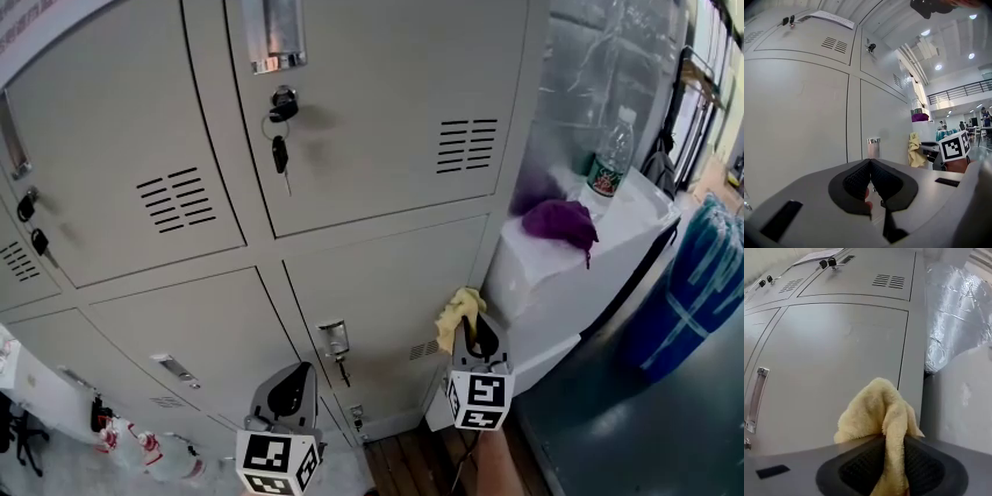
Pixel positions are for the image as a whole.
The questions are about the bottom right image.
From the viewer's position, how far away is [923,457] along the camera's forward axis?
2.37 inches

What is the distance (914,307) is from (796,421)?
0.839 ft

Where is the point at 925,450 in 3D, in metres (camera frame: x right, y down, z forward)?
(0.038, 0.056, 0.061)

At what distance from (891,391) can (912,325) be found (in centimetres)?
11.9

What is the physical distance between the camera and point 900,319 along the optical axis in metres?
0.169

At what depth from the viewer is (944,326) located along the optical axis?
0.220 meters

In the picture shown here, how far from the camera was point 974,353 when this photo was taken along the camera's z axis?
0.081 metres

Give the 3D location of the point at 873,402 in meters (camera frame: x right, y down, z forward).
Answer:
(0.005, 0.031, 0.111)

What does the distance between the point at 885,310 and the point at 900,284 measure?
100 mm

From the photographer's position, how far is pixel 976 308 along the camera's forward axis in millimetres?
237

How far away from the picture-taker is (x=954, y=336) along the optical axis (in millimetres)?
208

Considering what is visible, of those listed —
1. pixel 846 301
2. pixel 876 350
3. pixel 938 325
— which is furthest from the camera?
pixel 938 325

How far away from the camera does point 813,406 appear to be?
137 mm

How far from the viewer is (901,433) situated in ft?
0.302

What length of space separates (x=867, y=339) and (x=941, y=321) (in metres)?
0.205

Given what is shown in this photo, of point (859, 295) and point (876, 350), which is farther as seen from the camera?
point (859, 295)

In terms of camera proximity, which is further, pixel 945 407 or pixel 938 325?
pixel 938 325
